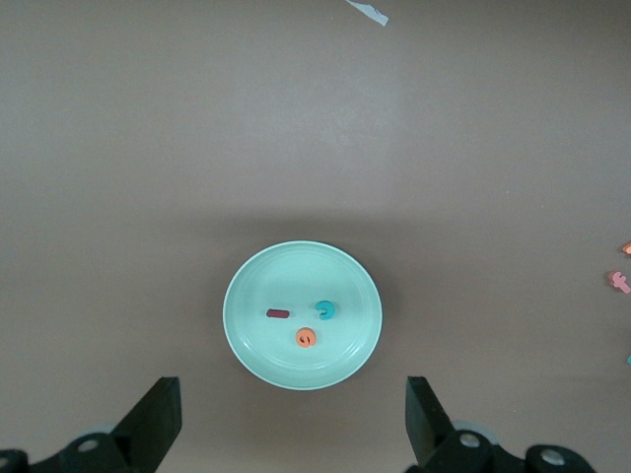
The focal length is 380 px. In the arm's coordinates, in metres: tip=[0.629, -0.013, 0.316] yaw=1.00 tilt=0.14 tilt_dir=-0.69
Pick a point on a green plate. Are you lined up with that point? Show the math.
Green plate: pixel (290, 276)
Spot straight below the gripper: (314, 233)
Offset right in the picture: about -0.031 m
Offset up in the picture: about -0.053 m
Picture right, in the arm's axes = (cos(yaw), sin(yaw)) = (cos(1.00), sin(1.00)) = (0.540, 0.841)
Picture up, in the arm's axes = (-sin(yaw), cos(yaw)) = (-0.841, 0.540)
Move = offset right * picture right + offset up * picture up = -0.031 * (0.540, 0.841) + (-0.053) * (-0.841, 0.540) = (0.028, -0.055) m
Goal = tip + move = (0.629, -0.013) + (0.028, -0.055) = (0.657, -0.068) m
Distance to move = sqrt(0.028^2 + (-0.055)^2) = 0.062 m
Lined up (within 0.02 m)? 0.062 >= 0.02, so no
